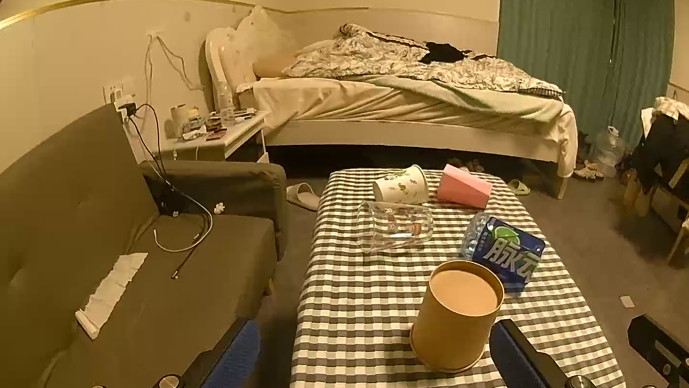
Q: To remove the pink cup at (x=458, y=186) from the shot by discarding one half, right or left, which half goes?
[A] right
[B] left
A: A
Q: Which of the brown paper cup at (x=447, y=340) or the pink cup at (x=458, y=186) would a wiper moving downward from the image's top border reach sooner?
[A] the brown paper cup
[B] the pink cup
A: B
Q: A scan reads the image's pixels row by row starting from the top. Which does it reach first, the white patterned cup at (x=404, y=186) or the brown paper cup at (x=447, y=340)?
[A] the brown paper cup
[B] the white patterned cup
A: B
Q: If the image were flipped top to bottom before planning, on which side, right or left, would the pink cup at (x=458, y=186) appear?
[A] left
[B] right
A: B
